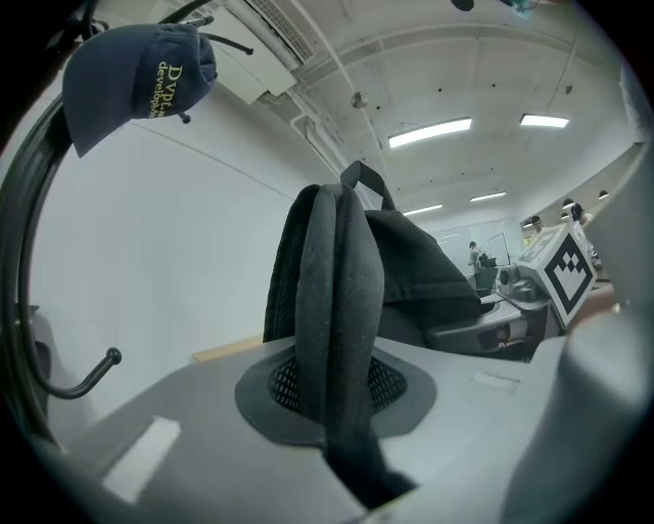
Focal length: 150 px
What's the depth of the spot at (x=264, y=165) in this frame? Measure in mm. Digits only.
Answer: 1366
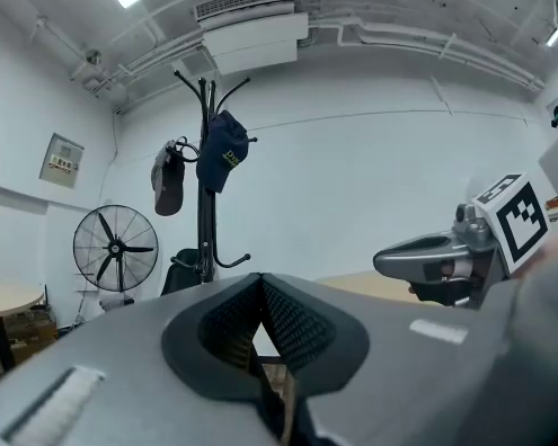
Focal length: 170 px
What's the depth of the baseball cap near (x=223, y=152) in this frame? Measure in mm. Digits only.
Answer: 419
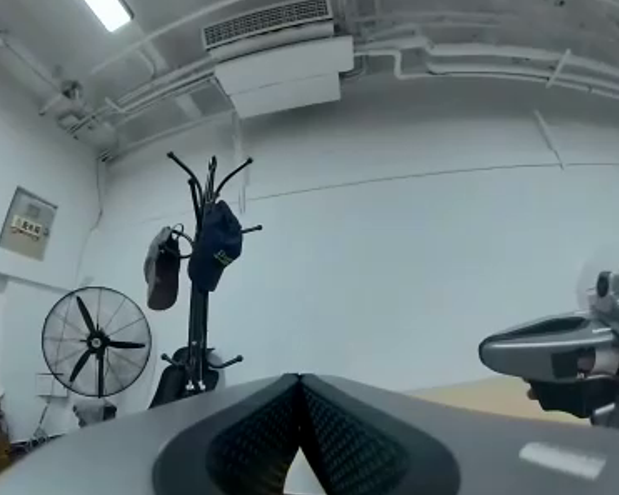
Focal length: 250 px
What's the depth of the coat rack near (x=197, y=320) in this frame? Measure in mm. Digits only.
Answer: 651
